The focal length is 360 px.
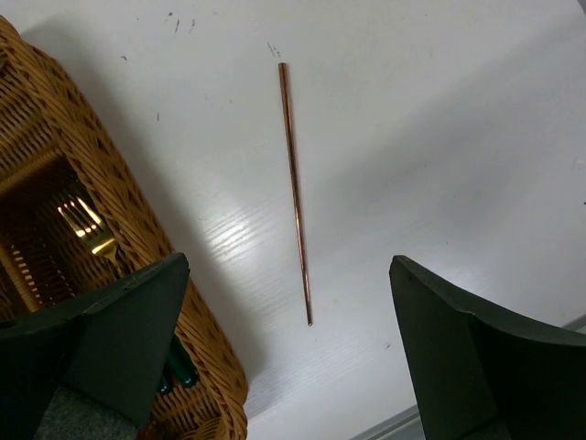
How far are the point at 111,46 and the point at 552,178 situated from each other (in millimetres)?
401

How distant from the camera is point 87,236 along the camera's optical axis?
316 millimetres

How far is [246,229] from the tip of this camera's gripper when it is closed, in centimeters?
17.7

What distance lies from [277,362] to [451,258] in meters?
0.18

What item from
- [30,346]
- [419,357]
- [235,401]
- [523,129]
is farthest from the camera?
[523,129]

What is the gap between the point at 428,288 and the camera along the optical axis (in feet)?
0.34

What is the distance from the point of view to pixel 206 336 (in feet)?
0.93

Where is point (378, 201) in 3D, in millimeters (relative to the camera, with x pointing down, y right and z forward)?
(-14, 67, 313)

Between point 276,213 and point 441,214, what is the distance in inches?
5.64

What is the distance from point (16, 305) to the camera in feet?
1.08

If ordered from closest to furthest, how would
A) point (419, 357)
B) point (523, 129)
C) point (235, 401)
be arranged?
1. point (419, 357)
2. point (235, 401)
3. point (523, 129)

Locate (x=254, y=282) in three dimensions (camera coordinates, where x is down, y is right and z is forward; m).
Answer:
(0.059, -0.042, 0.324)

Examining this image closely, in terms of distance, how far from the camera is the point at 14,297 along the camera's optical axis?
12.93 inches

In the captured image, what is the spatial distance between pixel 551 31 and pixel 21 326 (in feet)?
1.27

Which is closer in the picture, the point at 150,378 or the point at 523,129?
the point at 150,378

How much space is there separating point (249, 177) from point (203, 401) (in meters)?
0.21

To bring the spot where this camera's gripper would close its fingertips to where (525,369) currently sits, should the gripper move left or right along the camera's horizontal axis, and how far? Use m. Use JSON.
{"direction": "right", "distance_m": 0.043}

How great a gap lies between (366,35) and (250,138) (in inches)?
5.22

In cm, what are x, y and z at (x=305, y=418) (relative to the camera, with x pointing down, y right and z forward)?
(18.6, 0.4, 33.0)

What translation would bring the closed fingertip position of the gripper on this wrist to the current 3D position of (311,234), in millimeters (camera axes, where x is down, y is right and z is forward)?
(-4, 15, 169)

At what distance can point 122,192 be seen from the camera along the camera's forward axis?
0.28m

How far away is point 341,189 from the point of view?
31.4 centimetres

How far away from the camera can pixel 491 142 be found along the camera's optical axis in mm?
303

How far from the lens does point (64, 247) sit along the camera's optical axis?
0.32m

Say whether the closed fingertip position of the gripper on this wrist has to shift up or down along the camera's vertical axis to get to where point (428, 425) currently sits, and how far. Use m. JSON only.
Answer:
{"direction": "down", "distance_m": 0.043}
